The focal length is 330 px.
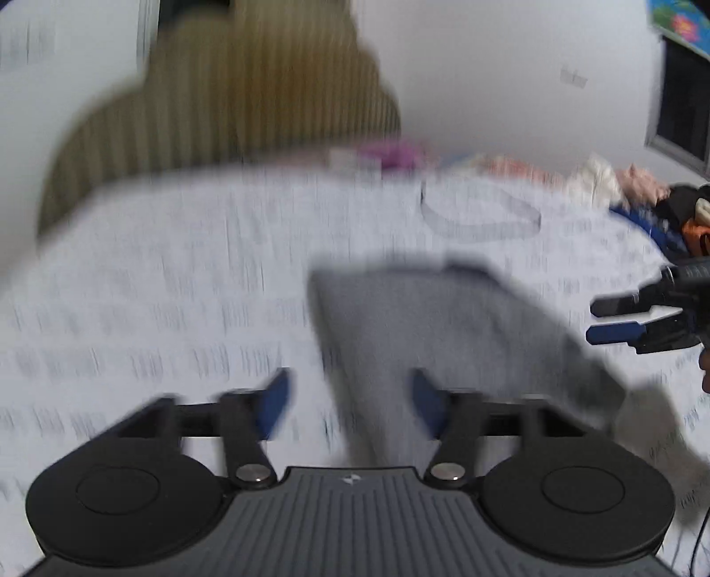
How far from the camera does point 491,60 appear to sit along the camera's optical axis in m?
1.676

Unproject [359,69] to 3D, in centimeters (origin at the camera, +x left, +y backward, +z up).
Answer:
(-5.7, -154.0, 124.0)

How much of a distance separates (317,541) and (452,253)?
45.5 cm

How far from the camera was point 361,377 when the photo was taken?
0.220 m

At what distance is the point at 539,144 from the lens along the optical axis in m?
1.784

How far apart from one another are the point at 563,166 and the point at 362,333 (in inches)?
88.51

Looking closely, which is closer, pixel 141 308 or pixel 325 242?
pixel 141 308

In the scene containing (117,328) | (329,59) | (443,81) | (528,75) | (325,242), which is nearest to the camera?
(117,328)

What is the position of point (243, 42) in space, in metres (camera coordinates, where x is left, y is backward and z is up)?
(0.368, -0.872, 0.873)

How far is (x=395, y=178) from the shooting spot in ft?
2.611

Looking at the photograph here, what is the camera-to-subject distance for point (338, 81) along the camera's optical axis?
1437 millimetres

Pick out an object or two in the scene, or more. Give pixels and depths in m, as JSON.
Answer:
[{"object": "grey garment", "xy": [444, 329], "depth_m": 0.262}, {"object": "white patterned sheet", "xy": [155, 288], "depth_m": 0.335}, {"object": "small logo", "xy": [351, 480], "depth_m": 0.058}, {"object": "olive striped headboard", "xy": [222, 97], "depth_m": 0.924}]

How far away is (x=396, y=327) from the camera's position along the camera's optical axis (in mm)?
260

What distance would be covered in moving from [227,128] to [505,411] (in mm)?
1200

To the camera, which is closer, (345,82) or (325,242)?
(325,242)

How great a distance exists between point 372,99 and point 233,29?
1158mm

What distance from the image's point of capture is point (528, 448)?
0.201 feet

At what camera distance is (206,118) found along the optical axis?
0.910 meters
